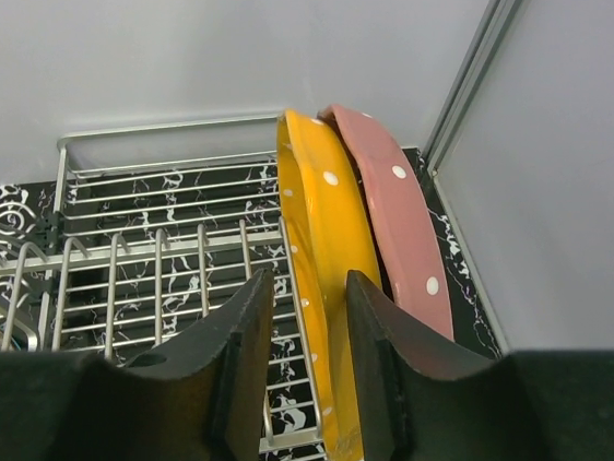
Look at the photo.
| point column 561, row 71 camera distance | 41 centimeters |
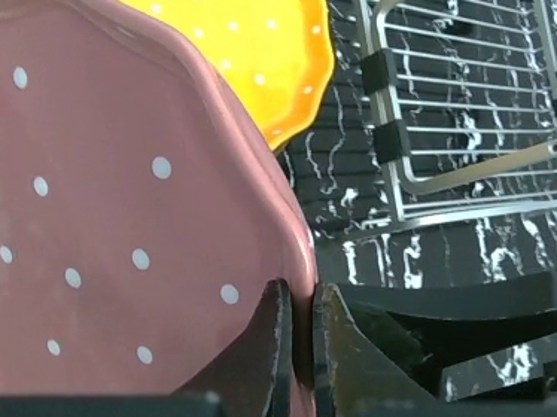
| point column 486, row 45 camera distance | 68 centimeters |
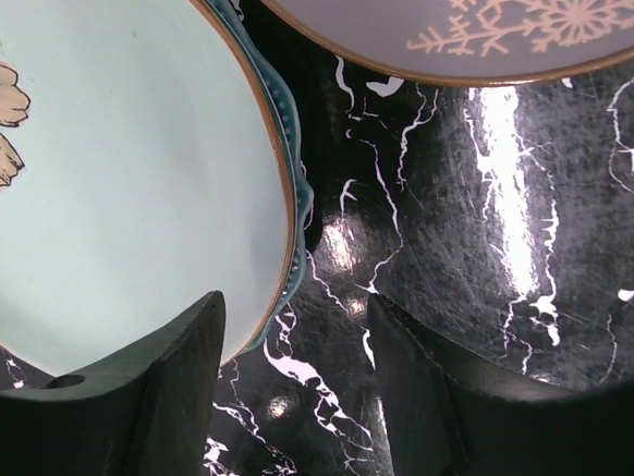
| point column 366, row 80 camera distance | 17 centimeters |
